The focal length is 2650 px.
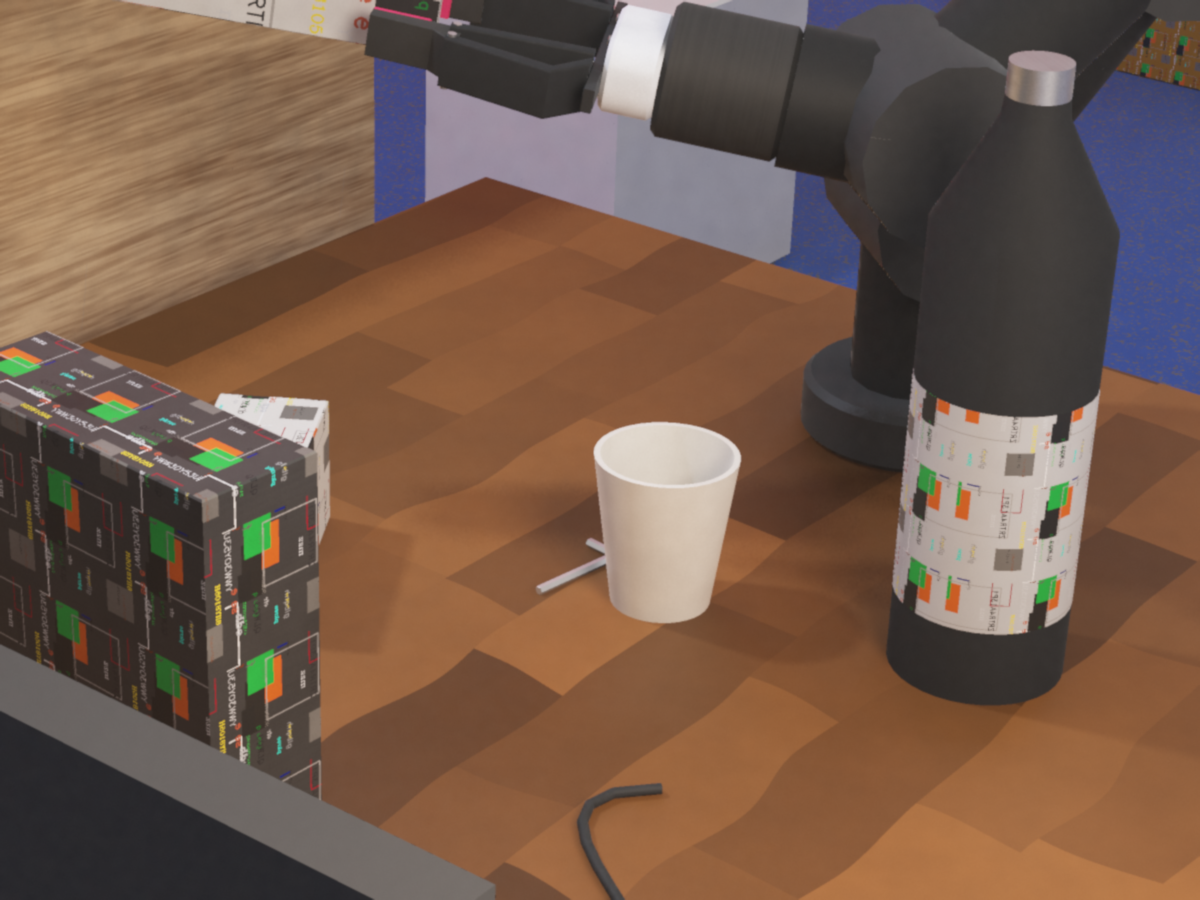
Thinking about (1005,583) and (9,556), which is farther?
(1005,583)

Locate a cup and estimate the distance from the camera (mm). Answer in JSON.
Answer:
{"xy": [664, 521], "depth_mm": 1309}

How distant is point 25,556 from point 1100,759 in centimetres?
50.7

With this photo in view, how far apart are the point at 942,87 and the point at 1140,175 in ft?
8.248

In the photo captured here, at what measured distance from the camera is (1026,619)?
1.266 meters

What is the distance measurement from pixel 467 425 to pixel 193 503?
0.547 metres

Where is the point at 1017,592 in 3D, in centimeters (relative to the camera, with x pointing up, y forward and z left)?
(-6.8, 125.7, -19.8)

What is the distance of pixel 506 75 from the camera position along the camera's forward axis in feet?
4.320

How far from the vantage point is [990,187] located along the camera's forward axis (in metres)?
1.189

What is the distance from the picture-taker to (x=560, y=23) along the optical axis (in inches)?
55.26

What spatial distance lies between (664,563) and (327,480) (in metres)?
0.205

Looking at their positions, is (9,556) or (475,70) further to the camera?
(475,70)

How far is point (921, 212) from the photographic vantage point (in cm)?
133.3

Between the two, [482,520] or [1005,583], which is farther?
[482,520]

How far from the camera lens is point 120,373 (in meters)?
1.096

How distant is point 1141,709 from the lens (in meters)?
1.286

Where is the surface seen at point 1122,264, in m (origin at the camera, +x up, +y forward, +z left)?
(0.241, 3.435, -0.678)

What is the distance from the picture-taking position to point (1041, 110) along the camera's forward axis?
1180 millimetres
